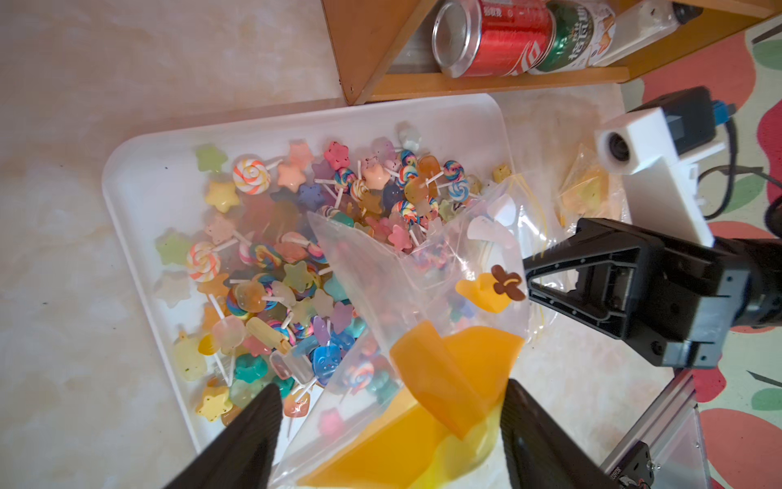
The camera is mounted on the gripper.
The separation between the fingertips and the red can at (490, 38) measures 277 mm.
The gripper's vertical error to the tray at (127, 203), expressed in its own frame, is 23 mm up.
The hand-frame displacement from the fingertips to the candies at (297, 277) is 64 mm left, 23 mm down and 101 mm forward.
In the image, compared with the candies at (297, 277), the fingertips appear lower.
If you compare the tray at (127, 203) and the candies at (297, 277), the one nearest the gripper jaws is the candies.
